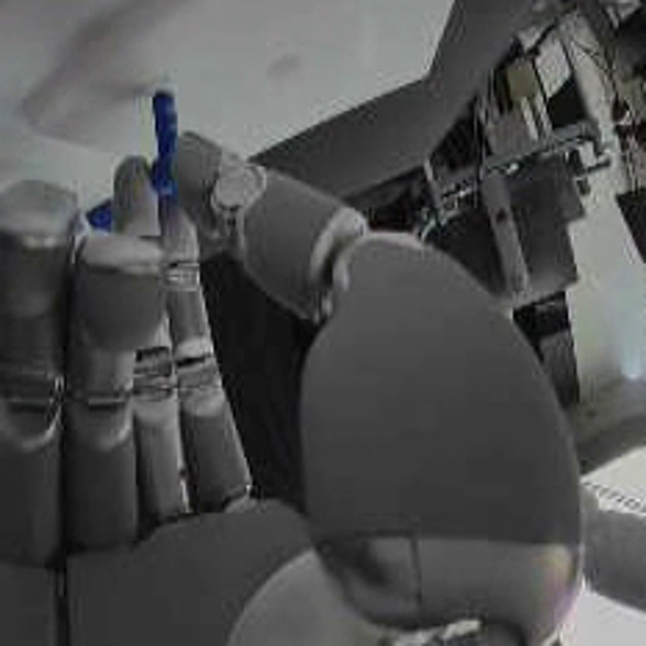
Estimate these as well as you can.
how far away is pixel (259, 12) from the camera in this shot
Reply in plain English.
I'd say 4.1 inches.
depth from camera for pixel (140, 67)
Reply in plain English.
It's 3.9 inches away.
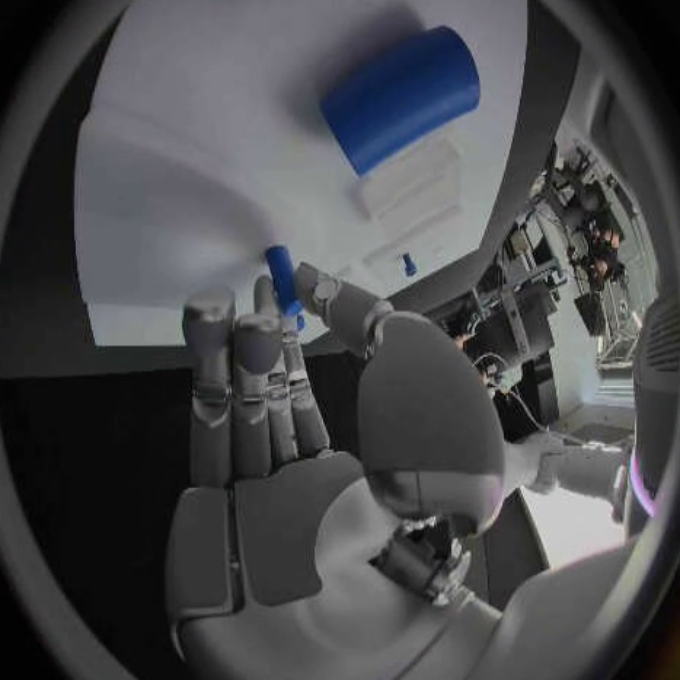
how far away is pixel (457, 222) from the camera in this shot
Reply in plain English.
I'd say 7.4 inches.
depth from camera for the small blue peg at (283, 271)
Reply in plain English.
It's 4.8 inches away.
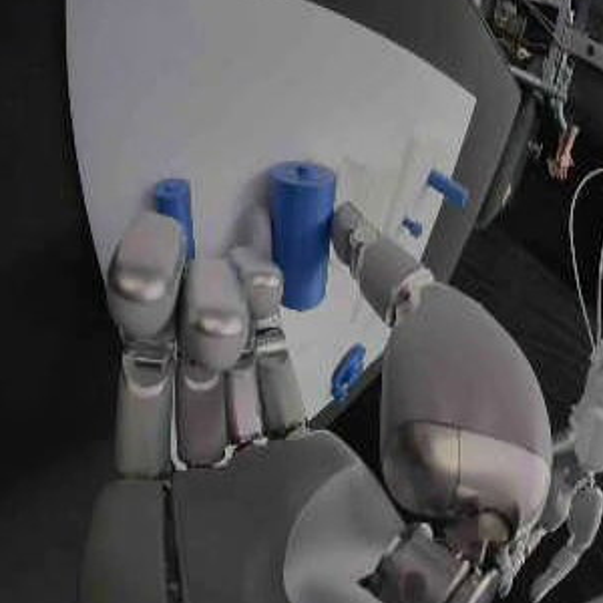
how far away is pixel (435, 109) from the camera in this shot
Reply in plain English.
I'd say 7.7 inches.
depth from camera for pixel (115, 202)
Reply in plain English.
It's 3.5 inches away.
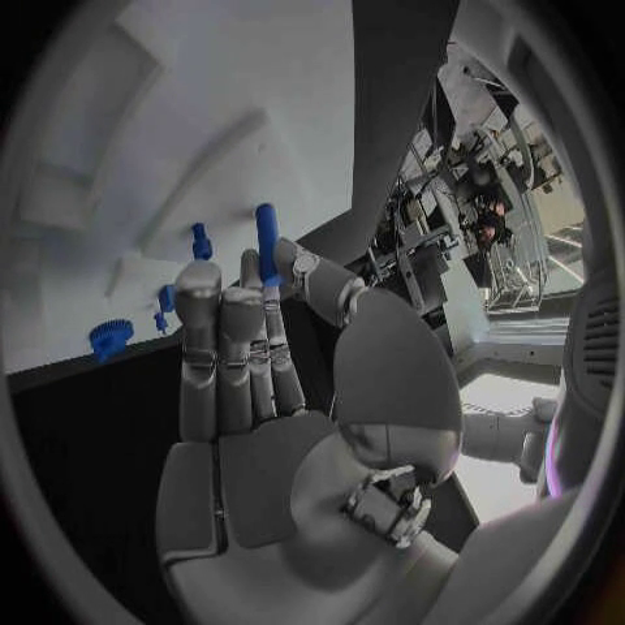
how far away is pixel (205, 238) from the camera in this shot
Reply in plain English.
I'd say 4.0 inches.
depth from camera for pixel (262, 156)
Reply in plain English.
It's 3.5 inches away.
